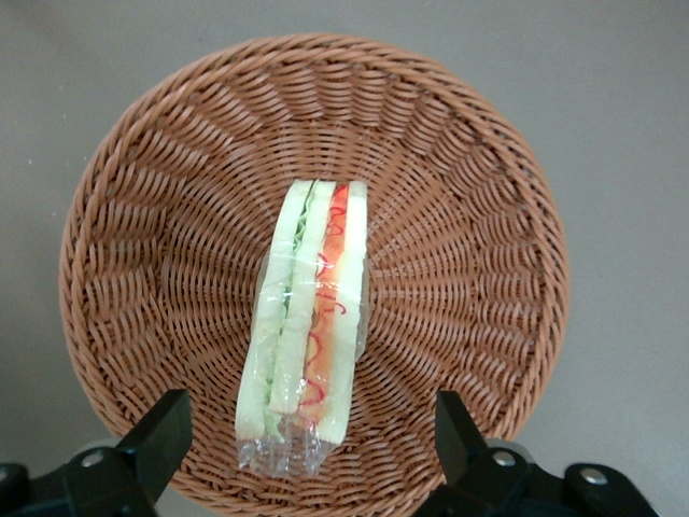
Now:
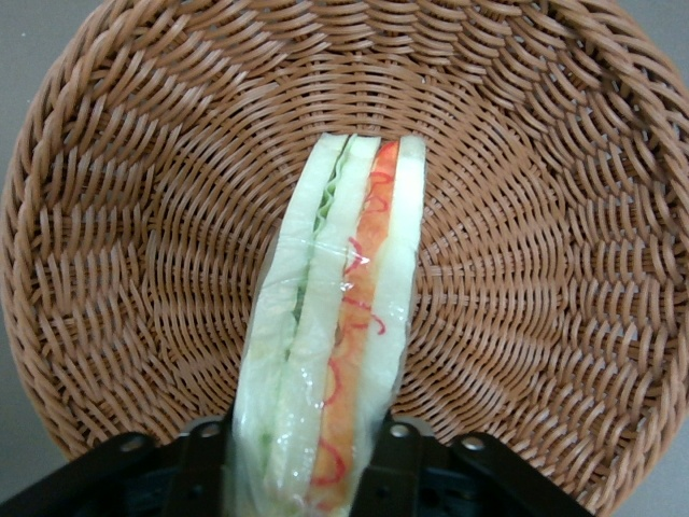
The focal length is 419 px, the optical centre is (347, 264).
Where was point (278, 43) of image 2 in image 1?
[255, 117]
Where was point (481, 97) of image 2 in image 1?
[403, 147]
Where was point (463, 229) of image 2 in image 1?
[396, 242]
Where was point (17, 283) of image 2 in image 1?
[74, 298]
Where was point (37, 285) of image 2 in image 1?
[86, 299]
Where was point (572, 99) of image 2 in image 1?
[460, 149]
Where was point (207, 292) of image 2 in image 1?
[209, 300]
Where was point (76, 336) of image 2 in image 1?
[114, 337]
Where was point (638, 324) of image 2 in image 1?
[522, 302]
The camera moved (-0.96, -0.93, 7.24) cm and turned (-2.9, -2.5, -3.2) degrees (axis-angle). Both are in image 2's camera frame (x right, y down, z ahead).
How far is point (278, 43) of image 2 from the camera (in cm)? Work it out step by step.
In image 1: (255, 117)
Lens distortion: small
With the camera's turn undone = (255, 117) rotated by (2.9, 2.5, 3.2) degrees = (281, 90)
Parallax in y = 90 - 43 = 47 px
Pixels from centre = 90 - 264 = -174 px
Depth = (focal length × move down - pixels from centre × move ahead) / parallax = (419 × (-0.93) - (-174) × 7.24) / 47 = (-389.67 - (-1259.76)) / 47 = 870.09 / 47 = 18.5 cm
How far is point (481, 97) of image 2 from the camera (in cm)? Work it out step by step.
In image 1: (403, 147)
Lens distortion: small
With the camera's turn undone = (403, 147) rotated by (2.9, 2.5, 3.2) degrees = (430, 127)
Parallax in x = 430 - 481 = -51 px
Pixels from centre = 430 - 347 = 83 px
Depth = (focal length × move right - pixels from centre × move ahead) / parallax = (419 × (-0.96) - 83 × 7.24) / (-51) = (-402.24 - 600.92) / (-51) = -1003.16 / (-51) = 19.7 cm
